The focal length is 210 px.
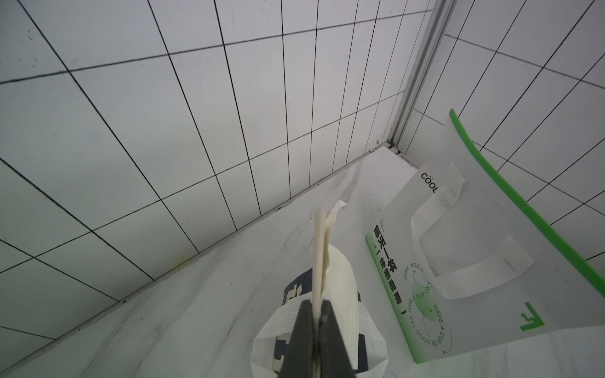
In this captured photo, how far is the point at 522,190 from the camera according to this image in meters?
0.47

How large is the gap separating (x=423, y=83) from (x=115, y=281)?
72.2 centimetres

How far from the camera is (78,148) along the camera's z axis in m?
0.20

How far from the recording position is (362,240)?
426mm

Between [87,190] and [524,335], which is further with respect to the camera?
[87,190]

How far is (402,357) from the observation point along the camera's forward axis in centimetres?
31.2

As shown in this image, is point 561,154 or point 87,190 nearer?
point 87,190

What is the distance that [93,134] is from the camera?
0.21 meters

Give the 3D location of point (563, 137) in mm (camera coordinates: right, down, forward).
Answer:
(462, -92, 391)

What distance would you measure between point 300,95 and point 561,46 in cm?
43.6

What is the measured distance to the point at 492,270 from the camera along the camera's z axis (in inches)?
8.57

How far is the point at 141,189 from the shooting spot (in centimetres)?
26.6

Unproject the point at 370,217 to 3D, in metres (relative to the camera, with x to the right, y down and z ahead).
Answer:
(0.125, 0.055, 0.462)

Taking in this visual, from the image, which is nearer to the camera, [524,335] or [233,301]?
[524,335]

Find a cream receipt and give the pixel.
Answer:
[319,255]

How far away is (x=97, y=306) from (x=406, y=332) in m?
0.47

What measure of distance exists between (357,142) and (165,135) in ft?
1.39

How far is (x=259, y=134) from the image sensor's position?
33.6 cm
